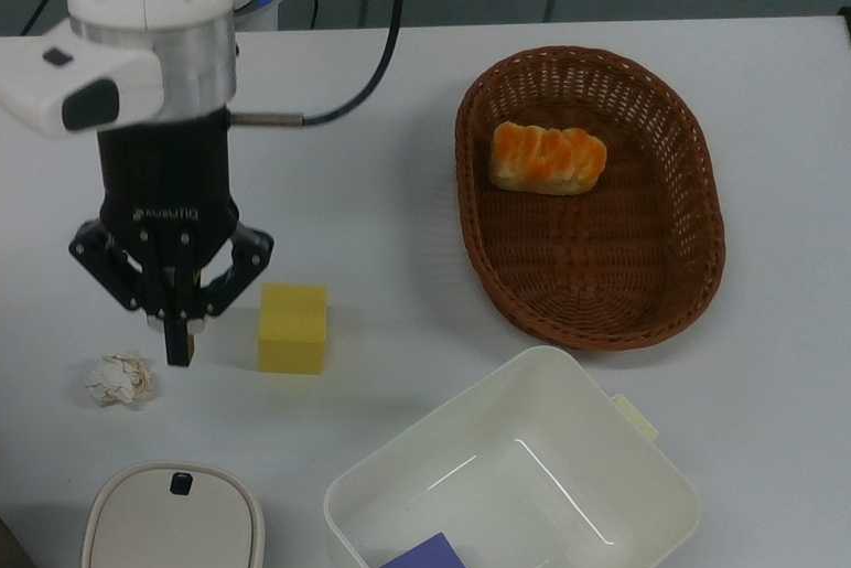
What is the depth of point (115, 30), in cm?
49.2
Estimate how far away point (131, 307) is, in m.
0.63
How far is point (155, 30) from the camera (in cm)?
49.0
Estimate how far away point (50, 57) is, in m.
0.51
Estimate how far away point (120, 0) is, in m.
0.48
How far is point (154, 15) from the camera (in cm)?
48.6
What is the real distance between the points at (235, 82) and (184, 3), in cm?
6.1
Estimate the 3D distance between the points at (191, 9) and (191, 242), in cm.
14.0
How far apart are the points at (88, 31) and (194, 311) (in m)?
0.19
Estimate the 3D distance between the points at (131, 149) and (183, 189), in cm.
3.6
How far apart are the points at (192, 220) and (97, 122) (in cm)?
10.1
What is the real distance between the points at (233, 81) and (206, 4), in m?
0.05
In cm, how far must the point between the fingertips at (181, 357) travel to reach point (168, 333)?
2.9
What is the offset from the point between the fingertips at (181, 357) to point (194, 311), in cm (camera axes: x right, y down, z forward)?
1.2, -2.8, -3.4
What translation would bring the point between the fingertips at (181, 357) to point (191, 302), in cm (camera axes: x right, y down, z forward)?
1.1, -3.3, -4.2
